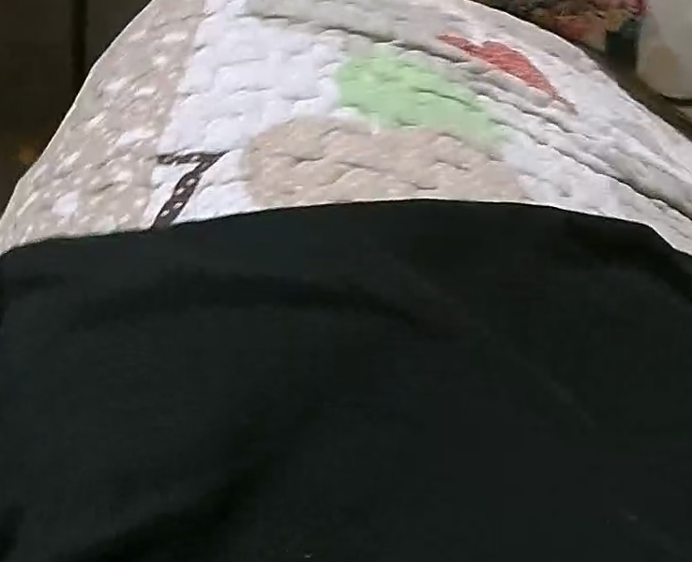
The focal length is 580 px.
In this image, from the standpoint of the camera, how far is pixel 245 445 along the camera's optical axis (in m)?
0.125

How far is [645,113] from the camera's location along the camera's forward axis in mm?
440

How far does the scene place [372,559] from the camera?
118 mm

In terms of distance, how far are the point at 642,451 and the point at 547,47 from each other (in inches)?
14.15

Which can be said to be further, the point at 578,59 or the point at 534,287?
the point at 578,59

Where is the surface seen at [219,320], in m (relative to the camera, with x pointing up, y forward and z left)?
(-0.010, 0.146, 0.032)

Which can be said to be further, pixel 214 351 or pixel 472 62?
pixel 472 62

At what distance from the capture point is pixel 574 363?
17.7 cm

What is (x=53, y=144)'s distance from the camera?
253mm

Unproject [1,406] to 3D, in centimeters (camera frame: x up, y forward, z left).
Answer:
(-2.6, 11.7, 8.1)

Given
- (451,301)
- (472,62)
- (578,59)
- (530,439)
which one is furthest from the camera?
(578,59)

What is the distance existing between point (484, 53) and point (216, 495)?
0.342 meters

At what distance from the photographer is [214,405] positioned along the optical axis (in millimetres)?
128

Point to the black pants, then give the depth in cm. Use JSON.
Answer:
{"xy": [351, 420], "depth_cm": 13.9}

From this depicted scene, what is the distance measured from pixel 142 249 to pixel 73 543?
0.275 ft

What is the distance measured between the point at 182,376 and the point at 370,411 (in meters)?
0.048

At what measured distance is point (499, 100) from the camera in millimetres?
323

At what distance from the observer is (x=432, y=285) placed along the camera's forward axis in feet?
0.571
